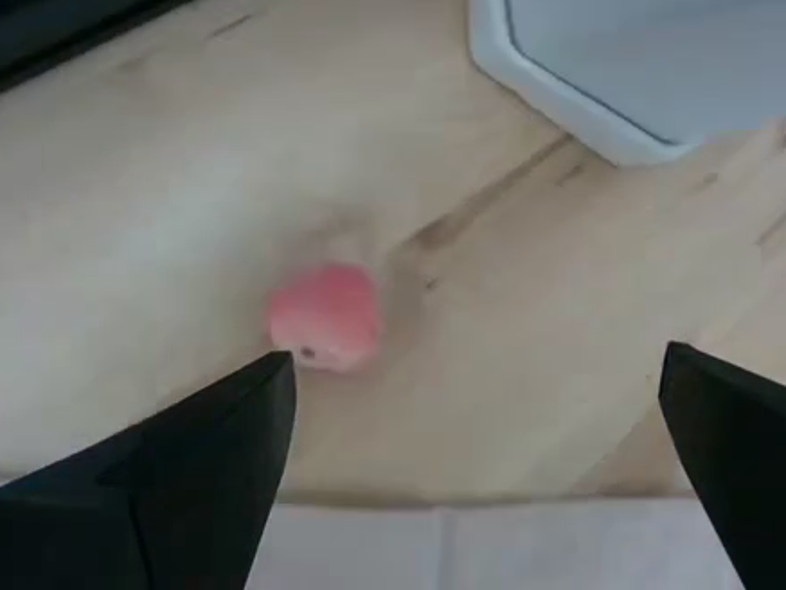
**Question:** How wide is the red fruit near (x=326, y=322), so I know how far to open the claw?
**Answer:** 1.2 in

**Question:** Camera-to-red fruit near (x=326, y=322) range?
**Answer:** 6.2 in

